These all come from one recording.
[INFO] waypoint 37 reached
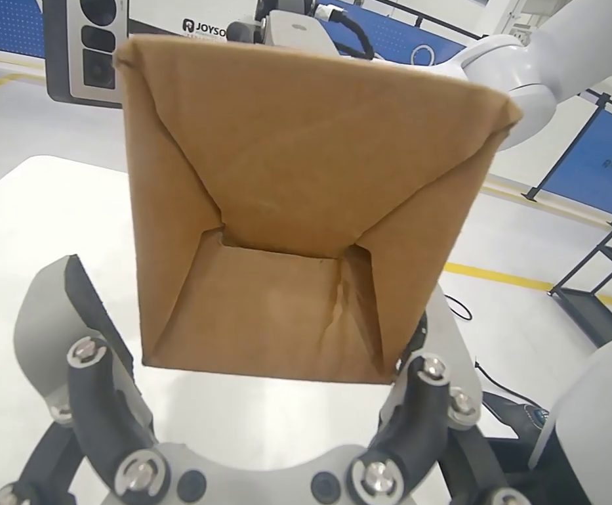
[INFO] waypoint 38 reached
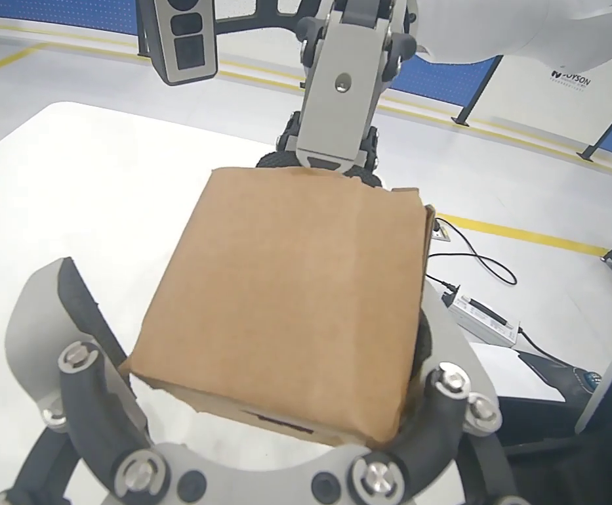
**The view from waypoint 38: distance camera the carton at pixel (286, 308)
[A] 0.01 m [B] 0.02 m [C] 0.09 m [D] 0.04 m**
[C] 0.09 m

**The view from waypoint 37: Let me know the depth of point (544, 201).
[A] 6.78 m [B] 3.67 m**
[B] 3.67 m

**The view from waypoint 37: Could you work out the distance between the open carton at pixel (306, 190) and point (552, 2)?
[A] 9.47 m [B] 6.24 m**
[B] 6.24 m

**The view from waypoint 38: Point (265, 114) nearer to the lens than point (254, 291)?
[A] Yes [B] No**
[B] No

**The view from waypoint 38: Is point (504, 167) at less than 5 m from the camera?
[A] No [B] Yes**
[B] Yes

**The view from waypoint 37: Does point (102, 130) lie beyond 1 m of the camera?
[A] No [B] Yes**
[B] Yes

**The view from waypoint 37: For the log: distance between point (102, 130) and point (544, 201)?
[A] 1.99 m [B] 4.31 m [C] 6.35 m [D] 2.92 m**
[B] 4.31 m

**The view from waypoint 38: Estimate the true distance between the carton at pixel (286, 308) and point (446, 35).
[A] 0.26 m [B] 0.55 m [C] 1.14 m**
[A] 0.26 m

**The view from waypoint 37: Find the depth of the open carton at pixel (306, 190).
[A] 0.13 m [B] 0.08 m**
[B] 0.08 m

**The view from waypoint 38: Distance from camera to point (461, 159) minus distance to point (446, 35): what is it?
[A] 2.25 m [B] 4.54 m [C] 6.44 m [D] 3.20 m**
[A] 2.25 m

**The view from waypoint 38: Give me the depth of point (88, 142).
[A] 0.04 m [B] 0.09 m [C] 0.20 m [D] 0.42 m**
[D] 0.42 m

